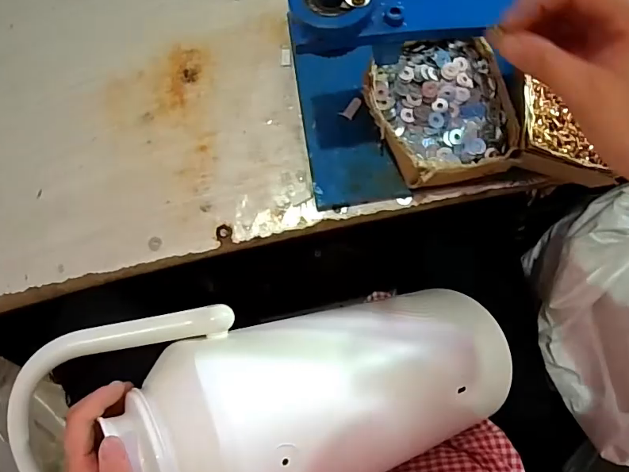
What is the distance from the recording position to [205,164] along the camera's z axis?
0.443 metres

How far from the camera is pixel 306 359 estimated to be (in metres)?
0.334

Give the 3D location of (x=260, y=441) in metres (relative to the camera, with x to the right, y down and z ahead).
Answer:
(-0.036, 0.128, 0.288)

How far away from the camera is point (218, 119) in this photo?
0.446 meters

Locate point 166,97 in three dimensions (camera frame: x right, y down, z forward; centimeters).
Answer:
(-14.6, -13.6, 45.0)

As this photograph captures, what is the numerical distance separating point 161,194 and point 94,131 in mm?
104

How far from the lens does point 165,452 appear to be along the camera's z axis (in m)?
0.282

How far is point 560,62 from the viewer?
20.4 cm

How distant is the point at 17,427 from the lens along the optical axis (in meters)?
0.319

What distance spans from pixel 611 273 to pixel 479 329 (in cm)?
19.6

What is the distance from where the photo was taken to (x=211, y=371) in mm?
305

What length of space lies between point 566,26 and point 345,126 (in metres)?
0.225

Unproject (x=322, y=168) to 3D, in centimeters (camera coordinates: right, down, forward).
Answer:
(0.7, -5.9, 42.7)

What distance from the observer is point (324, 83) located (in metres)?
0.432

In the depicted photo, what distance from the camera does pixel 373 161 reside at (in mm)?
427
